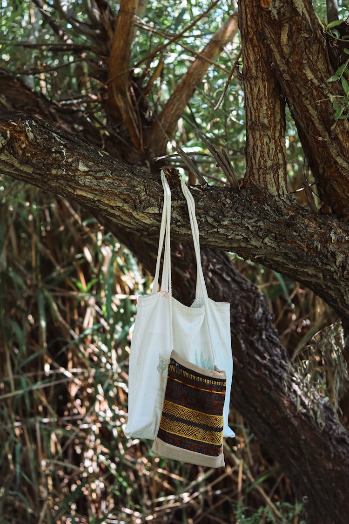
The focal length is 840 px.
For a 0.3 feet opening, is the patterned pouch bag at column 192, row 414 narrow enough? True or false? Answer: false
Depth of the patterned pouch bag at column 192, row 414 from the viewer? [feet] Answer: 7.5 feet
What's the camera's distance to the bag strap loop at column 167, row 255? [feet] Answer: 7.7 feet
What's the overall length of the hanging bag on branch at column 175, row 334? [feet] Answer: 2.3 feet
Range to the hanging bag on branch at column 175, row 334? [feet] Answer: 7.8 feet
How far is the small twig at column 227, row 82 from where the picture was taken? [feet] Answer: 8.5 feet
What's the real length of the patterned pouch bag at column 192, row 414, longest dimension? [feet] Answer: 0.9 feet
